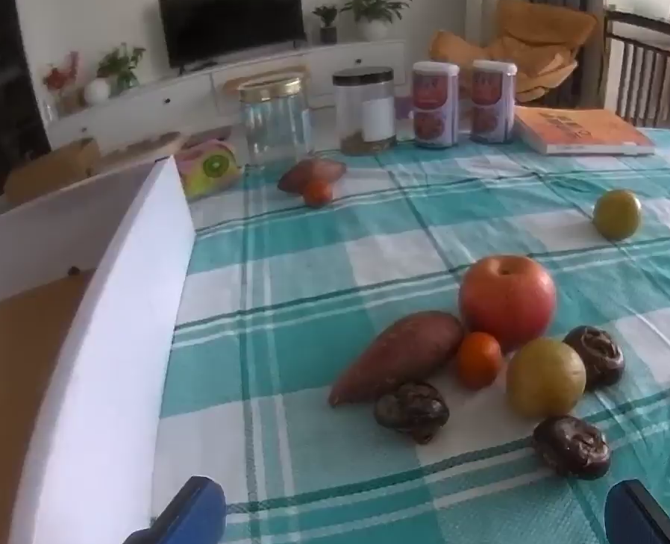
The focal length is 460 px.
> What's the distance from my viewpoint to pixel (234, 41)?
102.6 inches
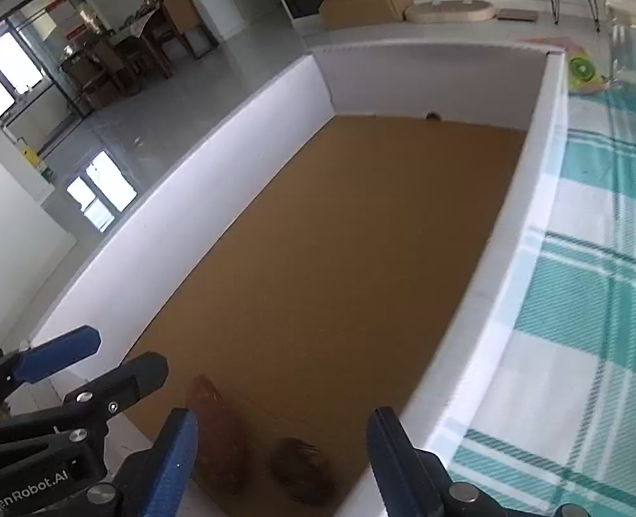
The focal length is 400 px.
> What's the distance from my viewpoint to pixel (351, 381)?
9.7 inches
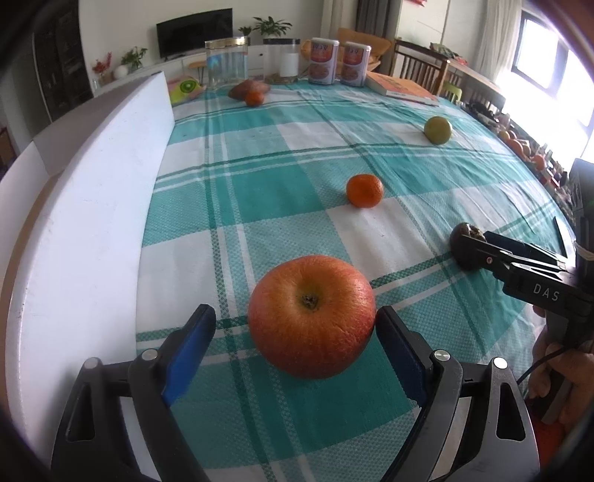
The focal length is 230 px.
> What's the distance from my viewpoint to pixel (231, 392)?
4.4 inches
